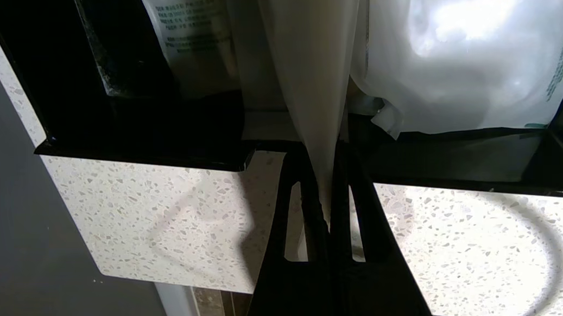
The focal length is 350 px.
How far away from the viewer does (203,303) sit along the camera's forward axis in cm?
79.4

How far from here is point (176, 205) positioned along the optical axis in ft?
0.753

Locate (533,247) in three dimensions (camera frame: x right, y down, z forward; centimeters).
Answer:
(15.4, 5.5, 20.7)

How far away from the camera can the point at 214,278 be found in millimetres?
274

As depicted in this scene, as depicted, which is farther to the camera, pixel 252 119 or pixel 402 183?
pixel 252 119

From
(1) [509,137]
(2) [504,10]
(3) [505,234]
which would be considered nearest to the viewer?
(2) [504,10]

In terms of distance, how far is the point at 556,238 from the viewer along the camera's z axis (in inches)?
7.88

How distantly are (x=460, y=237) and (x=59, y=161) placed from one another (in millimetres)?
251

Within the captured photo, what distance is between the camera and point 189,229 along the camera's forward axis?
243 millimetres

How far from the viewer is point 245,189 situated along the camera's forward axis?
8.37 inches

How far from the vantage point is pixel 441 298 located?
24.9 cm

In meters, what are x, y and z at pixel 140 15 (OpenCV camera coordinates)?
(-0.057, -0.057, 0.146)

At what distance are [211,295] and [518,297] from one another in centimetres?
65.2

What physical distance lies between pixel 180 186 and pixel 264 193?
0.053 m

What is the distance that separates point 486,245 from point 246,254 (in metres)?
0.157

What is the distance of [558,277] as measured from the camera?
0.717 feet

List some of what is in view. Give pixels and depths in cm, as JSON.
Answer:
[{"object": "white packet", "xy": [476, 51], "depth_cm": 11.4}]

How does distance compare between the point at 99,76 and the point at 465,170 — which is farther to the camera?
the point at 99,76
